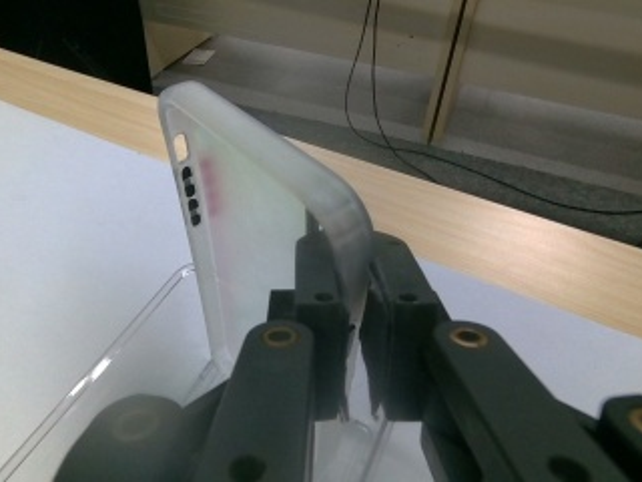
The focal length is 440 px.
Input: If you measured from the camera, would the point at [91, 47] or the point at [11, 143] be closer?
A) the point at [11, 143]
B) the point at [91, 47]
Output: A) the point at [11, 143]
Input: If you measured from the camera, would the point at [71, 235] or the point at [43, 121] be closer?
A) the point at [71, 235]
B) the point at [43, 121]
Output: A) the point at [71, 235]
Input: If you measured from the camera, would the point at [189, 264] or the point at [147, 374] be closer?
A) the point at [189, 264]
B) the point at [147, 374]
Output: B) the point at [147, 374]
Input: How far does the point at [267, 51] lie from the point of view of this shot?
A) 348.5 centimetres
B) 198.7 centimetres
Output: B) 198.7 centimetres
Input: Measure the point at [147, 374] to the point at [91, 47], straight line.
A) 71.0 centimetres
B) 141.6 centimetres
C) 35.6 centimetres
Output: B) 141.6 centimetres
Input: Any idea how far the point at [43, 121] is from the point at [11, 143]?
A) 31.4 centimetres
B) 3.6 centimetres
C) 15.2 centimetres
D) 7.4 centimetres
Output: B) 3.6 centimetres
